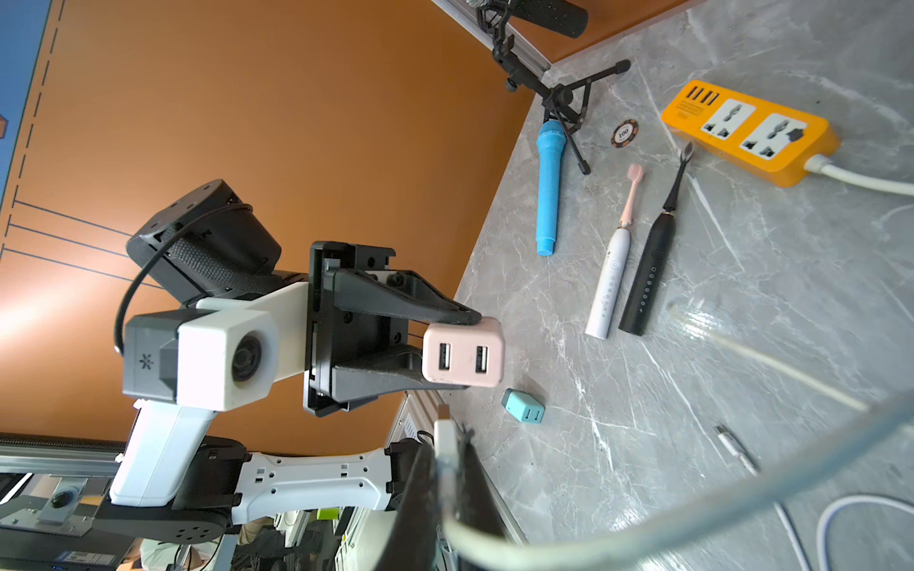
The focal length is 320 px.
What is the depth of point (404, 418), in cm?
80.5
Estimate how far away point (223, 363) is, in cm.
11.9
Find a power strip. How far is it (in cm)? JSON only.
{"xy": [760, 133], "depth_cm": 30.3}
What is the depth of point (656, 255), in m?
0.364
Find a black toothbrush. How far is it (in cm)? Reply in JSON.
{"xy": [658, 244], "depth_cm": 36.6}
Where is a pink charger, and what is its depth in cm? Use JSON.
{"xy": [461, 349], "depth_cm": 15.4}
